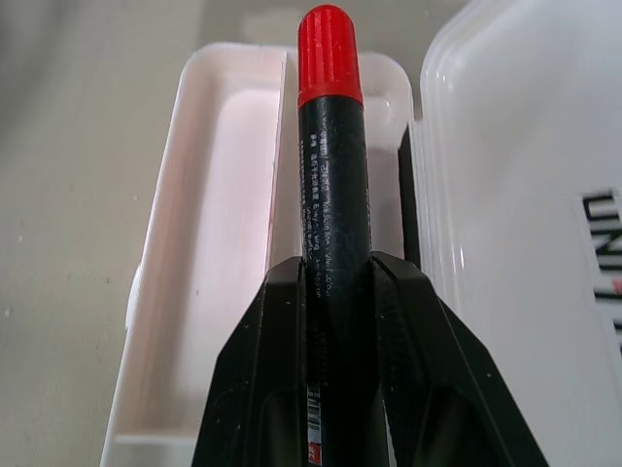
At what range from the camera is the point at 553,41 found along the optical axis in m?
0.110

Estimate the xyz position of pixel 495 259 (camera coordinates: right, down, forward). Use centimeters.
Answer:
(5.6, 0.8, 11.3)

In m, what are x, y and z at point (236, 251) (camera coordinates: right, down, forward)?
(-0.026, 0.007, 0.145)

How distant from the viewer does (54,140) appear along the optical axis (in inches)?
6.36

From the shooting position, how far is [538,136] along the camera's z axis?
0.354ft

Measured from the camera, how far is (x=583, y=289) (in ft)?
0.291

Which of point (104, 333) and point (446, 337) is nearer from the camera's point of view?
point (446, 337)

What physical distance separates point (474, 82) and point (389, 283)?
0.096 m

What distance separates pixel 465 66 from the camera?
0.461ft

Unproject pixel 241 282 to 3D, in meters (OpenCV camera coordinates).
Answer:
(-0.024, 0.018, 0.141)

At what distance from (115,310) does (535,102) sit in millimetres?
154

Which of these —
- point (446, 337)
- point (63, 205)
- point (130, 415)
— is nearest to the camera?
point (446, 337)

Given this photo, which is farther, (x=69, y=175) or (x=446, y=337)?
(x=69, y=175)

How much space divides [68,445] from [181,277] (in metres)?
0.063

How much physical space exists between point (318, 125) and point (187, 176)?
0.078 metres

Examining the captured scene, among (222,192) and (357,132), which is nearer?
(357,132)

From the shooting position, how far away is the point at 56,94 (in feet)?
0.556

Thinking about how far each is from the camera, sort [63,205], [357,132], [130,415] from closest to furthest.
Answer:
[357,132], [130,415], [63,205]

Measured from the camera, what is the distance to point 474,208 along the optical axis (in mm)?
124

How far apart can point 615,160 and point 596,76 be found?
0.024m

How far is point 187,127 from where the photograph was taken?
15.9 cm

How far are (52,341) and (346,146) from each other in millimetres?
122

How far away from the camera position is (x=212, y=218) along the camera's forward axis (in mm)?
150
